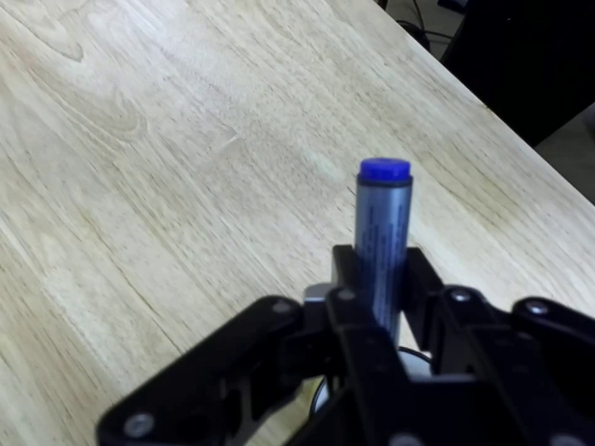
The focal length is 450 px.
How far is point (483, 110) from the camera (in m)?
0.416
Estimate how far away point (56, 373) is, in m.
0.346
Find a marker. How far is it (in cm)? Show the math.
Location: (383, 214)
Edges: (355, 249), (405, 254)
Size in pixels = sqrt((405 - 355)**2 + (254 - 249)**2) = 50 px
True size ~ 1.7 cm
Distance = focal length * true size / size in pixels = 450 * 1.7 / 50 = 15.3 cm
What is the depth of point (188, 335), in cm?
35.6
